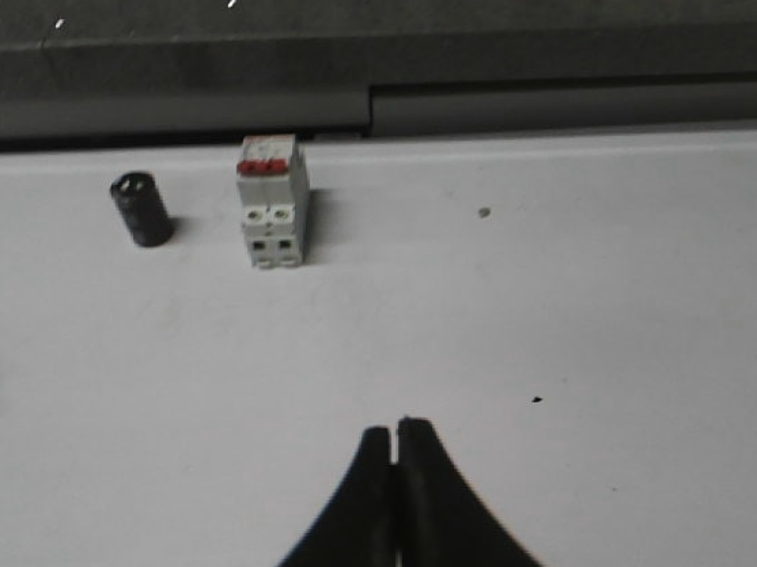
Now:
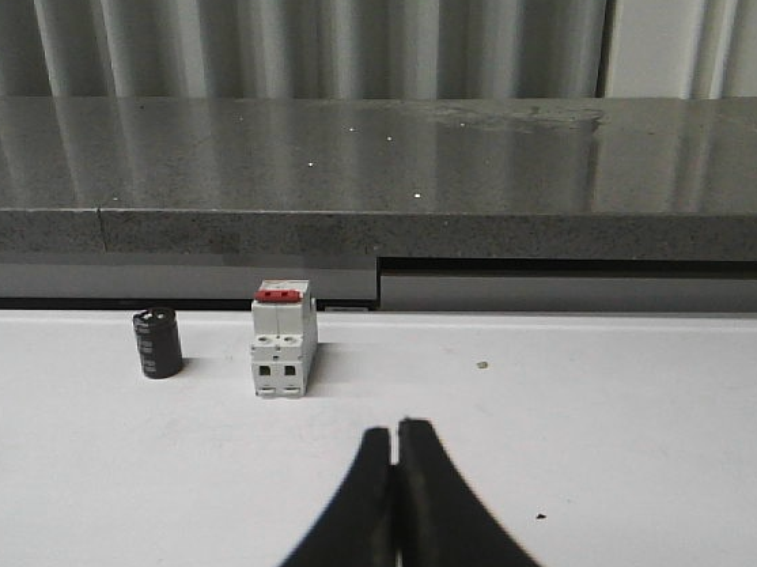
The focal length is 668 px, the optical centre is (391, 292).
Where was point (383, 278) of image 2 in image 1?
[376, 101]
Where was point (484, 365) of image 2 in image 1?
[486, 212]
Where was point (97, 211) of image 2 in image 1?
[41, 47]
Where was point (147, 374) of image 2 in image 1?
[137, 244]
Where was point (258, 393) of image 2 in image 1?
[255, 265]
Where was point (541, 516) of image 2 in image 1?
[537, 399]
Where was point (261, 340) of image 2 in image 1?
[251, 216]
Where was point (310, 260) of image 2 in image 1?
[293, 85]
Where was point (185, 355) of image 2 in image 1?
[172, 215]
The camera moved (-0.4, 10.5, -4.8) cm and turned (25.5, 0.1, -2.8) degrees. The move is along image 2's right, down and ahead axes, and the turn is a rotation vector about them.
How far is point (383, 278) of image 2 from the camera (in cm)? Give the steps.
Match in image 1: (376, 101)
Lens distortion: small
With the camera's turn undone = (376, 101) rotated by (-25.5, -0.1, 2.8) degrees = (377, 404)
Parallax in y = 404 − 278 = 126 px
Pixels from centre = 404 − 292 = 112 px
Depth = (focal length × move down − pixels from centre × move ahead) / parallax = (668 × 10.5 − 112 × (-4.8)) / 126 = (7014 − (-537.6)) / 126 = 7551.6 / 126 = 59.9 cm
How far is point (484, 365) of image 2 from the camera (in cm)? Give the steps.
Match in image 1: (486, 212)
Lens distortion: small
With the camera's turn undone = (486, 212) rotated by (-25.5, -0.1, 2.8) degrees = (486, 523)
Parallax in y = 523 − 365 = 158 px
Pixels from centre = 523 − 292 = 231 px
Depth = (focal length × move down − pixels from centre × move ahead) / parallax = (668 × 10.5 − 231 × (-4.8)) / 158 = (7014 − (-1108.8)) / 158 = 8122.8 / 158 = 51.4 cm
